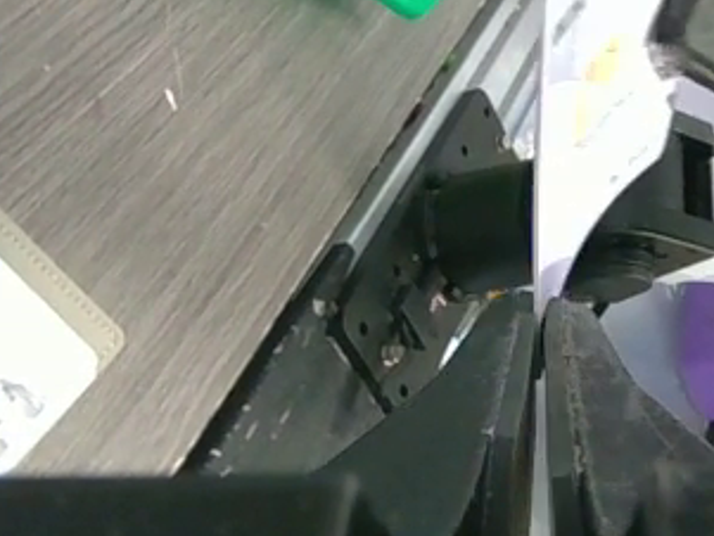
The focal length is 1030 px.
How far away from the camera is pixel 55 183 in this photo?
362mm

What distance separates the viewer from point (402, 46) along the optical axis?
54.2cm

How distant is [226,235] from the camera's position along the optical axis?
0.421m

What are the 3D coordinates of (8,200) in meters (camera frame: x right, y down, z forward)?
(-0.107, -0.022, 0.346)

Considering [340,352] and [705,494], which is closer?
[705,494]

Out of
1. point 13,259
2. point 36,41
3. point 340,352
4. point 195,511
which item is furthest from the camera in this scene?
point 340,352

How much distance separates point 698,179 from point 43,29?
269mm

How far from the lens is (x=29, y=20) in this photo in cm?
36.0

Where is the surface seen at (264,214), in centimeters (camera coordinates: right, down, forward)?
(-3.6, -2.3, 44.1)

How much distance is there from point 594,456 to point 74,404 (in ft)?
0.976

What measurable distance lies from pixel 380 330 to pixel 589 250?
0.350 feet

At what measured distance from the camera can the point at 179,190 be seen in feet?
1.327

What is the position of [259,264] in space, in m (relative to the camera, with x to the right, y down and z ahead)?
(-0.038, -0.002, 0.436)

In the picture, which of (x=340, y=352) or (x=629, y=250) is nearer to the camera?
(x=629, y=250)

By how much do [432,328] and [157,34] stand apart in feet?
0.642

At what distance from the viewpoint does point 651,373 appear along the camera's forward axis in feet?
2.498

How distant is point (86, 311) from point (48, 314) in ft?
0.055

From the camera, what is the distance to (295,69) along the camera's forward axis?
46.7cm

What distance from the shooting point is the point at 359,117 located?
0.502m

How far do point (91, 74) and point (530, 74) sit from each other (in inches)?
13.68

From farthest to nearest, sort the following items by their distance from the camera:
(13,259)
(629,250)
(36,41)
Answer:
(629,250) → (36,41) → (13,259)

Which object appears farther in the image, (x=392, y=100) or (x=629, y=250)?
(x=392, y=100)

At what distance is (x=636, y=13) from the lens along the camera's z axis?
17.3 centimetres
